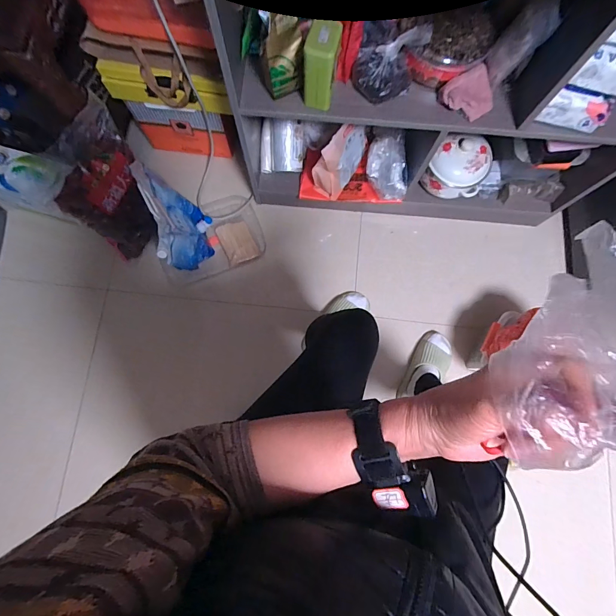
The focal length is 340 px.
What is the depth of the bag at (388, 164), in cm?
99.3
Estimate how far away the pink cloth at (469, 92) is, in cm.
72.2
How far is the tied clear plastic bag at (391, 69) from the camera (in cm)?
69.7
